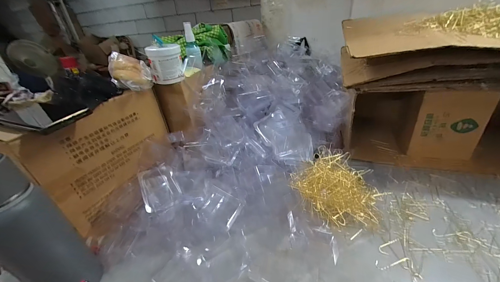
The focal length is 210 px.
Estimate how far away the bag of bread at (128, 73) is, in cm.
46.1
